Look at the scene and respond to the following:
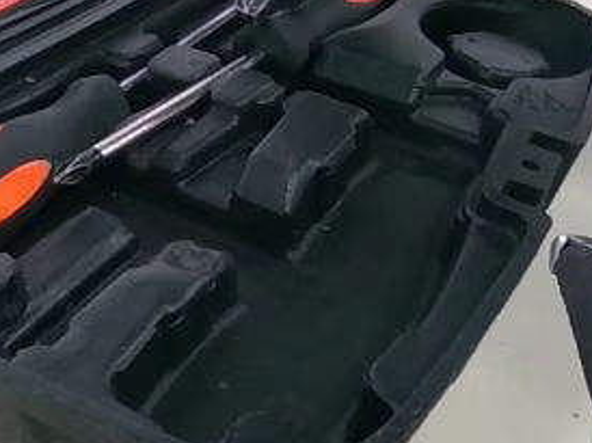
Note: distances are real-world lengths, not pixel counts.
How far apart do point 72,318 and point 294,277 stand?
0.06 m

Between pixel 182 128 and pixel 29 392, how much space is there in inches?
4.16

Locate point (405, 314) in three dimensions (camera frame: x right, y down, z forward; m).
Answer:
(0.024, 0.021, 0.195)

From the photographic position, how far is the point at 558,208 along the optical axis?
0.823 feet

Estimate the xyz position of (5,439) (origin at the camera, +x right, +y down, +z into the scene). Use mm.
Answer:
(-53, 40, 153)

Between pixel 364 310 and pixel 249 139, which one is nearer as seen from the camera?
pixel 364 310

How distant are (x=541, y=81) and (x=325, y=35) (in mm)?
67

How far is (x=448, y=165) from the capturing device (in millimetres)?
246

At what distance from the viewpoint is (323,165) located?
215mm

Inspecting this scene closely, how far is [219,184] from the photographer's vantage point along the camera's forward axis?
214 mm

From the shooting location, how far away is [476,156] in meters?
0.25

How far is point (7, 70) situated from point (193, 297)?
91mm

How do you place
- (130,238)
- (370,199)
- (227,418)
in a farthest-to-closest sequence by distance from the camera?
(370,199), (130,238), (227,418)

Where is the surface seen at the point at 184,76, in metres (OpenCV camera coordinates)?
(-0.031, -0.040, 0.238)

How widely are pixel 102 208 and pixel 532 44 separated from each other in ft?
0.56

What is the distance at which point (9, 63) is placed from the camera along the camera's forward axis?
221 mm

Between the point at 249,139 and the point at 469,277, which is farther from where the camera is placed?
the point at 249,139

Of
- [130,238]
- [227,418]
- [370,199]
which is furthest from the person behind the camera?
[370,199]

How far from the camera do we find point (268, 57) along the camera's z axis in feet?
0.85

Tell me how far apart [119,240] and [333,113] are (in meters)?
0.07

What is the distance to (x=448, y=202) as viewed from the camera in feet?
0.76

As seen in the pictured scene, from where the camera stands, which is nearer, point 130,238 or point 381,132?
point 130,238

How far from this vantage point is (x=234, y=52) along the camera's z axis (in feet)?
0.88
